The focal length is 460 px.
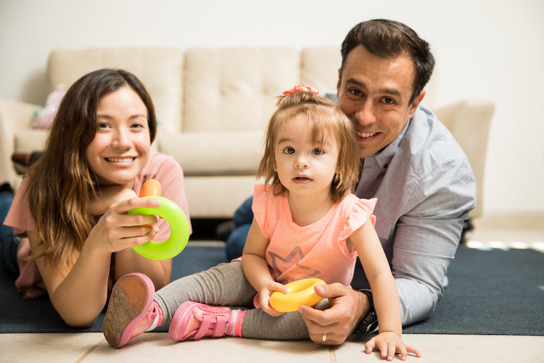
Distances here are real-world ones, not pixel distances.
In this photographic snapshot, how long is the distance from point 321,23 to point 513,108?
1.46 meters

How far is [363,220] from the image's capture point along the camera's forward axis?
100 cm

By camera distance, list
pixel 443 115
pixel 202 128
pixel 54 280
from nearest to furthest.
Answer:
pixel 54 280
pixel 443 115
pixel 202 128

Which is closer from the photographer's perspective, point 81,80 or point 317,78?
point 81,80

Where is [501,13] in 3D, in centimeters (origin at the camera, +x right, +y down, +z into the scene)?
(155, -114, 314)

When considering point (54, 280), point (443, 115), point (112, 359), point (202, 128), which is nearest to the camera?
point (112, 359)

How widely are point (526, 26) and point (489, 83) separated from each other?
436mm

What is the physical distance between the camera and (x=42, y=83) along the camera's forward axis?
3.49 meters

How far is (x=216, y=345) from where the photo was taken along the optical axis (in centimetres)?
99

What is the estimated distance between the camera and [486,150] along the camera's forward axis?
2270 mm

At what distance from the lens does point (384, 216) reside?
4.13 feet

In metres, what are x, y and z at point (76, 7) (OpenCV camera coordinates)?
(-1.43, -1.27, 3.38)

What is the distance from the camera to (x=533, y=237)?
9.01 ft

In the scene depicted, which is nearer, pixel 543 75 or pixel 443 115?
pixel 443 115

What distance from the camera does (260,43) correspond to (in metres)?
3.35

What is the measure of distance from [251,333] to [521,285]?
1.06 meters

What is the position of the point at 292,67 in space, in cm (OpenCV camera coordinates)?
(14, -77, 313)

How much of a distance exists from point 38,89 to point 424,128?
3155mm

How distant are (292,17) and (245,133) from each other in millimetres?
1261

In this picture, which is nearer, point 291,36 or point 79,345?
point 79,345

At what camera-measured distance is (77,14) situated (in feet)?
11.1

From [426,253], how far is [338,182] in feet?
1.05

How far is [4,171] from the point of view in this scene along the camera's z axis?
246 cm
